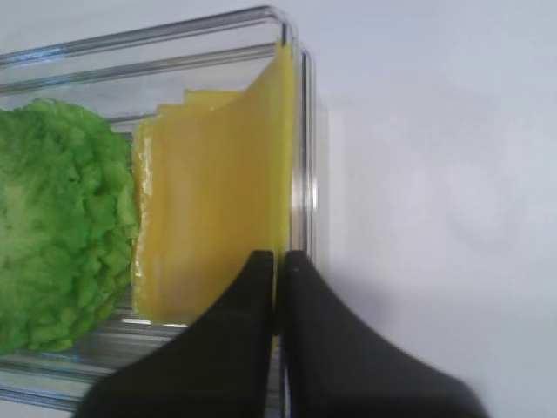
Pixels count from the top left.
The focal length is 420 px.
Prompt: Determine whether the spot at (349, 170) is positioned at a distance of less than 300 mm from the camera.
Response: yes

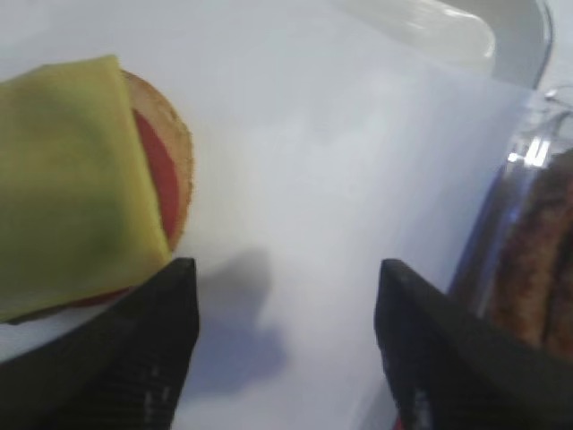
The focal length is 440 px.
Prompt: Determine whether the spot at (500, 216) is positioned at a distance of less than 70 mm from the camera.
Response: no

